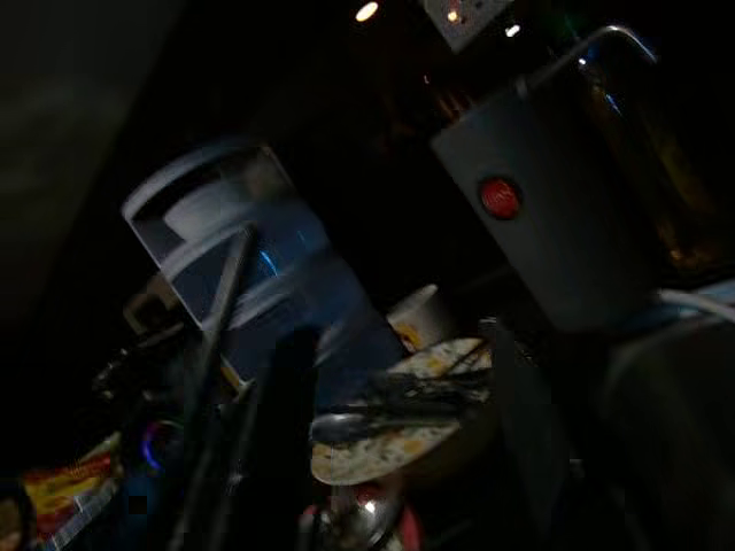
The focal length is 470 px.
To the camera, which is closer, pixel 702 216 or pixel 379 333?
pixel 702 216

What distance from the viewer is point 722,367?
1.234 ft

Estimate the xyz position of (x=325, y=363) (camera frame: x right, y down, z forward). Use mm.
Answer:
(-52, 122, 592)

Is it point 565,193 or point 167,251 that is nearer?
point 565,193

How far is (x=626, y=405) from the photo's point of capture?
1.252ft

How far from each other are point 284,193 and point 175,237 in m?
0.158

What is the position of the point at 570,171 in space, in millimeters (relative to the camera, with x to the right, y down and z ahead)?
(182, -85, 412)

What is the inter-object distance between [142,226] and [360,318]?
31.9cm

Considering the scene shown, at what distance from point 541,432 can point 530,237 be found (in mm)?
382

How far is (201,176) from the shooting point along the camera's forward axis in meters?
0.609

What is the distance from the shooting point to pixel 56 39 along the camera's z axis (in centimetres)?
59.3

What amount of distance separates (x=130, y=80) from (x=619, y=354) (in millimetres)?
747

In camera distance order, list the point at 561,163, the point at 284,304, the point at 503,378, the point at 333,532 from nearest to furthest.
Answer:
the point at 503,378, the point at 333,532, the point at 561,163, the point at 284,304

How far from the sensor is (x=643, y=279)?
0.422 metres

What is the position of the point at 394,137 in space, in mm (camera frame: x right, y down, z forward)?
(39, -176, 629)

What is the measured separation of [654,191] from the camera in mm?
418

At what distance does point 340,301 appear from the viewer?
2.135 ft

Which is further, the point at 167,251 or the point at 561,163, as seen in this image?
the point at 167,251

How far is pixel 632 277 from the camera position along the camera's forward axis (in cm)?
42.0

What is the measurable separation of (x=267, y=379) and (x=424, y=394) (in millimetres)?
313

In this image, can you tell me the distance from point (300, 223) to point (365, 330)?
0.179 m

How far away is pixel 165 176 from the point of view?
0.589 meters

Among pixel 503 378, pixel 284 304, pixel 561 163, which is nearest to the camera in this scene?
pixel 503 378
